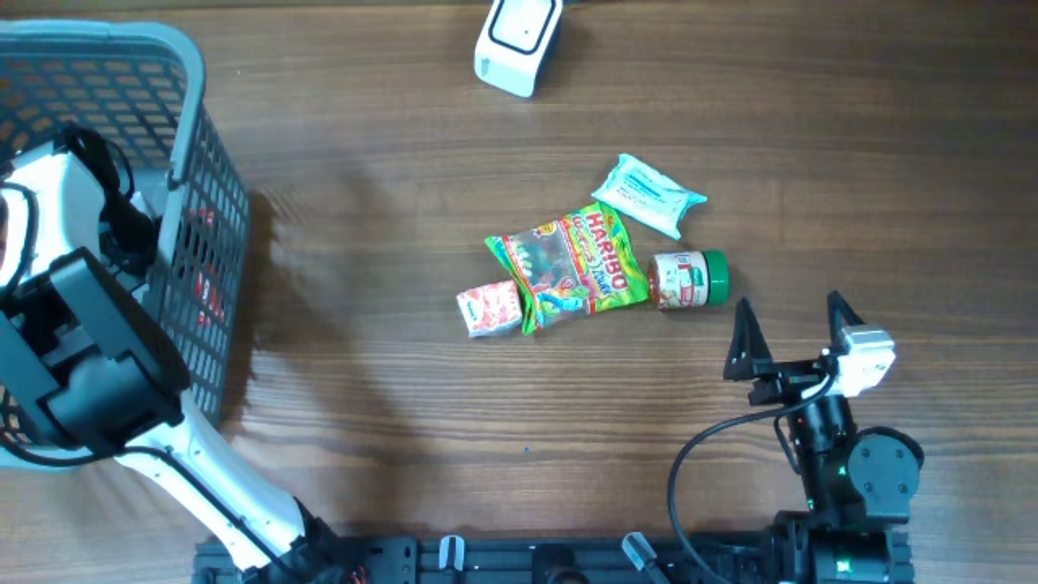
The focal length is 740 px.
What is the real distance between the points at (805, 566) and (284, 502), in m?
0.468
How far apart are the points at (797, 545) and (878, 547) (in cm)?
6.7
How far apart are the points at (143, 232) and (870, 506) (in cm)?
72.2
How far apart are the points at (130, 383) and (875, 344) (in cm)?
63.1
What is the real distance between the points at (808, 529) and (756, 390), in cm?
13.4
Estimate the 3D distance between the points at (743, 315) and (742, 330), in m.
0.019
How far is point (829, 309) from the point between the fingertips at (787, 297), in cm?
5.0
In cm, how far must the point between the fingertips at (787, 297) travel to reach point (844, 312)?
5.5
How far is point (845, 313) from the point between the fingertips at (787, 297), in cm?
5.6
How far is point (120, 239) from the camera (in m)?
0.739
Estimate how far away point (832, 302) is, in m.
0.745
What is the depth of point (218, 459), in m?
0.599
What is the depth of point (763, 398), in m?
0.697
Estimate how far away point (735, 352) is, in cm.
72.8
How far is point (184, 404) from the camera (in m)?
0.557
